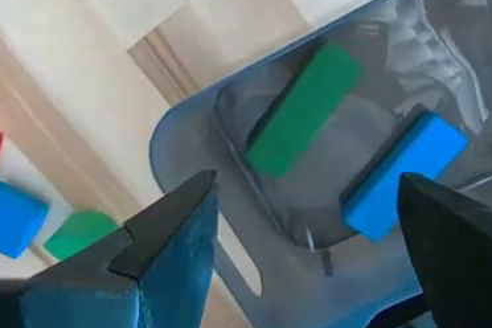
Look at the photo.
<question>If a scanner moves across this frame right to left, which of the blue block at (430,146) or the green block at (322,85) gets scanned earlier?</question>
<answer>The blue block.</answer>
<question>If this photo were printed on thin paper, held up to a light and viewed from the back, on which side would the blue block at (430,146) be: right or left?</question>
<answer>Left.</answer>
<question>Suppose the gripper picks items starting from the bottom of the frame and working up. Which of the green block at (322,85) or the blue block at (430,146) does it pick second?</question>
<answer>The green block.</answer>
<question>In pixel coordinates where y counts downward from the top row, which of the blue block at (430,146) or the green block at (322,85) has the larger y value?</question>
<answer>The blue block.</answer>
